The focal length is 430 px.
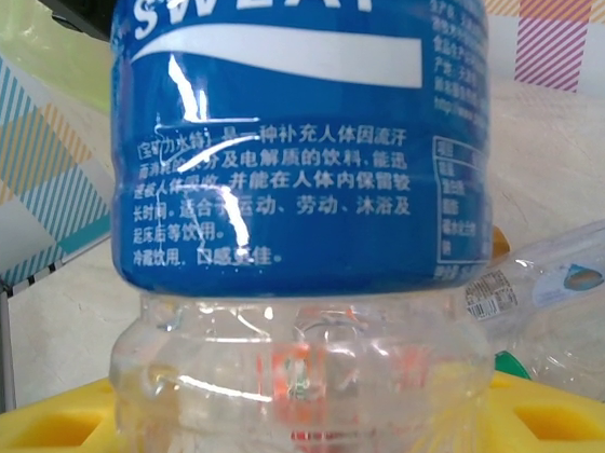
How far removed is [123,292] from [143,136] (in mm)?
446

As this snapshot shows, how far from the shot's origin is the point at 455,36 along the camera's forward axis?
2.68 inches

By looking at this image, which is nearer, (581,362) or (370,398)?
(370,398)

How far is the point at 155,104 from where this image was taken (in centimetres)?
6.5

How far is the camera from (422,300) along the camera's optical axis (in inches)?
2.64

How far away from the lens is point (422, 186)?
0.06m

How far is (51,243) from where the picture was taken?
609mm

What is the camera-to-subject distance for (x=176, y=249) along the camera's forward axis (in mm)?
62

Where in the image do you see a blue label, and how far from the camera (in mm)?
[298,126], 59 mm

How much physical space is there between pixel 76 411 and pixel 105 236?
56.8cm

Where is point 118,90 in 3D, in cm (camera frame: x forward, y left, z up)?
(7.2, 3.2, 2.4)

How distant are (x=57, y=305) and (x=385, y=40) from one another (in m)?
0.53

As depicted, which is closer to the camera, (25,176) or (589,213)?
(589,213)

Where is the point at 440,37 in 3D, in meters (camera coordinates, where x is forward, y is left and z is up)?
(0.066, -0.021, 0.030)

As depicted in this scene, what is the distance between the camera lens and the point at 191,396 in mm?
60

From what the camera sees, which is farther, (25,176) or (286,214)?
(25,176)

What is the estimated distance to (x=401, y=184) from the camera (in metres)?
0.06

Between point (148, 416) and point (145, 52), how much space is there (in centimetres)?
5.6
